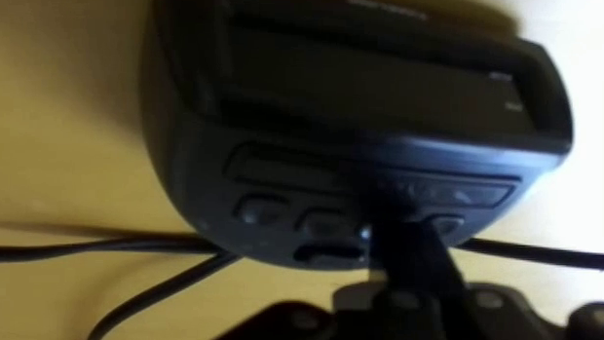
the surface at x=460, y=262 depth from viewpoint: 25 centimeters
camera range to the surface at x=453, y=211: 16 centimeters
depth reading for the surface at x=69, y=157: 18 centimeters
